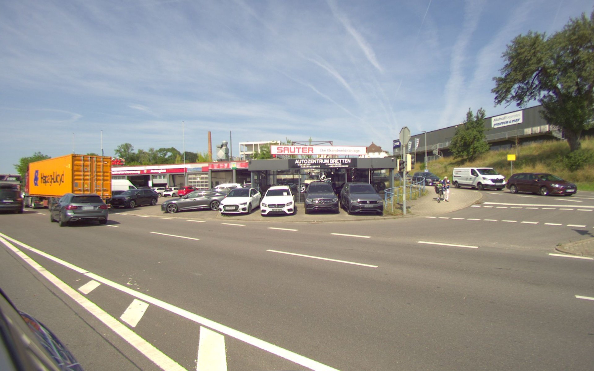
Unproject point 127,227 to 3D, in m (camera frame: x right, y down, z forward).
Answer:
(-7.33, 1.86, 13.73)

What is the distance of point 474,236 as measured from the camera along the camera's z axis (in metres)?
9.94

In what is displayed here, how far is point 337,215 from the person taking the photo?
17.1 metres

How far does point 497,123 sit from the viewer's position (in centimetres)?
5735

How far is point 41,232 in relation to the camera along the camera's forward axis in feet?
38.7

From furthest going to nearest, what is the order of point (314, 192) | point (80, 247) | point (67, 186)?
point (67, 186) > point (314, 192) > point (80, 247)

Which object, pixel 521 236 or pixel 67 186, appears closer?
pixel 521 236

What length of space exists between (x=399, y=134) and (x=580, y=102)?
24891 millimetres

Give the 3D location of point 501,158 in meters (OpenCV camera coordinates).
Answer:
(30.42, -3.69, 45.00)

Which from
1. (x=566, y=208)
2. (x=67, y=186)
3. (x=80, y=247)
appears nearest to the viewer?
(x=80, y=247)

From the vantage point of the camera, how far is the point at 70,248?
841cm

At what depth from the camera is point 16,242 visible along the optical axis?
9.62 m

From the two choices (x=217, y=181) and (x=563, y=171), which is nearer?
(x=563, y=171)

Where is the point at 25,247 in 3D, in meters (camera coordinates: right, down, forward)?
(-7.27, 1.67, 8.41)

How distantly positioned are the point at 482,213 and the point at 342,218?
6.88 meters

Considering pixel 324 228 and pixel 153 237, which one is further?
pixel 324 228

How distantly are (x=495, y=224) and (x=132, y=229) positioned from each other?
1470 cm

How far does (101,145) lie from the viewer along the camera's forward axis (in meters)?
58.1

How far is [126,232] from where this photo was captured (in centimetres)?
1204

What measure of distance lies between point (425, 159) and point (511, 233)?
72862mm

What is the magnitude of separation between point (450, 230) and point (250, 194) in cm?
1157

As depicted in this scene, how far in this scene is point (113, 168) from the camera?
21510 mm

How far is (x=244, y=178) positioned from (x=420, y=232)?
50828 millimetres
